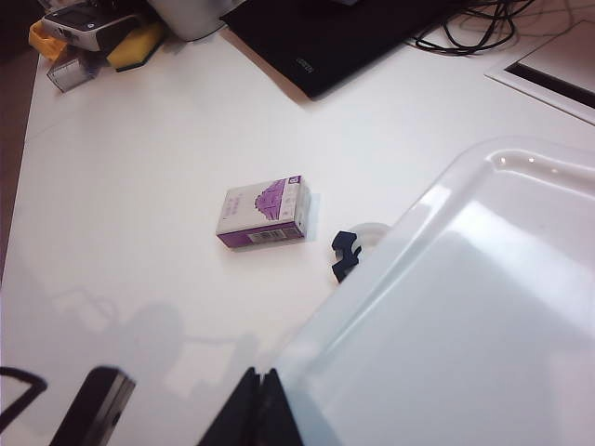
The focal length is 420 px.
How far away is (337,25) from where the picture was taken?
1.710ft

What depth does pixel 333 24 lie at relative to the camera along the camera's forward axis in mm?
527

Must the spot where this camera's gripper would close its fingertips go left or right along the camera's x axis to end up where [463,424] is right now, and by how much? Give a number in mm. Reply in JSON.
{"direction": "right", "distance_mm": 92}

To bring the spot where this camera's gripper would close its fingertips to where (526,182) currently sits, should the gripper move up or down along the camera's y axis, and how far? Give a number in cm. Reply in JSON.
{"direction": "up", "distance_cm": 6.4}

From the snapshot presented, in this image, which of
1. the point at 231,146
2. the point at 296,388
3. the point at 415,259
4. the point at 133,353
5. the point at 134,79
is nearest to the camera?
the point at 296,388

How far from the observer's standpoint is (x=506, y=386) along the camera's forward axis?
22.5 cm

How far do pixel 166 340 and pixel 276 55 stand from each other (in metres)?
0.372

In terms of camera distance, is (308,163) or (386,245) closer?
(386,245)

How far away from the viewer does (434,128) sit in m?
0.380

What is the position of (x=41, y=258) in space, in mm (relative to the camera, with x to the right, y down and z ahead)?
(-297, 42, 482)

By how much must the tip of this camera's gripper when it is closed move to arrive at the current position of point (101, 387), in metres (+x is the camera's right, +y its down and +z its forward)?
(-0.067, 0.026, 0.066)

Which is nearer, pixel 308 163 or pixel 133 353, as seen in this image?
pixel 133 353

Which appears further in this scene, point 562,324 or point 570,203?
point 570,203

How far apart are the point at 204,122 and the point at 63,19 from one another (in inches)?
19.93

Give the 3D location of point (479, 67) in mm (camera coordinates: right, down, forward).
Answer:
(170, -149, 411)

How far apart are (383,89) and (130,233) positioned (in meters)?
0.307

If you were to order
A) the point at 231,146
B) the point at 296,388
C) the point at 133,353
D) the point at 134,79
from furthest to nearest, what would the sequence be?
the point at 134,79
the point at 231,146
the point at 133,353
the point at 296,388

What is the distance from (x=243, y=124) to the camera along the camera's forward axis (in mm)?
507

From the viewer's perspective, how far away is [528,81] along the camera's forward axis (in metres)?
0.373

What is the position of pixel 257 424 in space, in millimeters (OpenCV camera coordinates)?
(-10, 43, 89)

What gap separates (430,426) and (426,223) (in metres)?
0.130

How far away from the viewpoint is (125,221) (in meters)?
0.468

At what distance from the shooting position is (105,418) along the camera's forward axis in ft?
0.524

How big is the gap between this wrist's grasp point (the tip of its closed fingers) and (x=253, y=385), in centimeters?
0.4

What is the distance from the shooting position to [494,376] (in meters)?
0.230

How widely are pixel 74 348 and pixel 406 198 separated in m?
0.312

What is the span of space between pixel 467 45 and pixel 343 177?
0.202 meters
